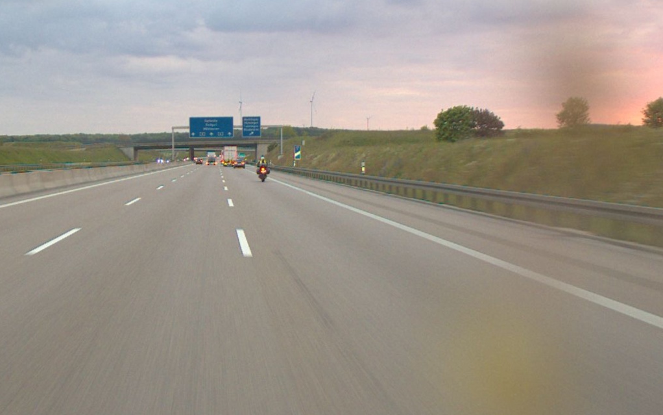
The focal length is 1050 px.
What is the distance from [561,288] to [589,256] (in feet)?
16.1

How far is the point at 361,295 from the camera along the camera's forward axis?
1204cm

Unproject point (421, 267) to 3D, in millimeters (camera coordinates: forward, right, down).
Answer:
(15483, 1303, 825)

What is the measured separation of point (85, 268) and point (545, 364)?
8.06m

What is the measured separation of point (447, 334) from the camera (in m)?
9.57

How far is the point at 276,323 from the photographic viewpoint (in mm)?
9895

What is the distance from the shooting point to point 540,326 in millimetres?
10185

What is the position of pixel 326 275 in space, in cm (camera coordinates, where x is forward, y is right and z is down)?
(1425, -7, 86)

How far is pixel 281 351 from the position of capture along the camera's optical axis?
8.45 metres

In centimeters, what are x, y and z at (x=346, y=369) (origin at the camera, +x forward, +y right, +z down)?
(785, 11, 114)

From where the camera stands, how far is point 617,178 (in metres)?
30.0

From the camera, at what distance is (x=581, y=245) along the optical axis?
19870mm

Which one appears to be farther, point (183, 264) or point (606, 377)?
point (183, 264)

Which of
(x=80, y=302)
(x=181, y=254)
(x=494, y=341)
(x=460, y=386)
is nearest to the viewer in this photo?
(x=460, y=386)

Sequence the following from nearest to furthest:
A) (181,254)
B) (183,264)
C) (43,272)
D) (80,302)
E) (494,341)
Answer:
(494,341), (80,302), (43,272), (183,264), (181,254)

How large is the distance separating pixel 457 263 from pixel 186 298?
5808 mm

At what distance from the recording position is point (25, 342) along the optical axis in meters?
8.66

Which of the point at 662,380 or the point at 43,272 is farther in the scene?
the point at 43,272

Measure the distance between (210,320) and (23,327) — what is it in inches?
68.8

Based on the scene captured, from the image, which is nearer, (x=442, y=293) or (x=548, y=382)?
(x=548, y=382)

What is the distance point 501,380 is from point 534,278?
695 centimetres

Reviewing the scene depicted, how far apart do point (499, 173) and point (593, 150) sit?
24.7 feet

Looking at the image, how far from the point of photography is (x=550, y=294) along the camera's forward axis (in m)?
12.6
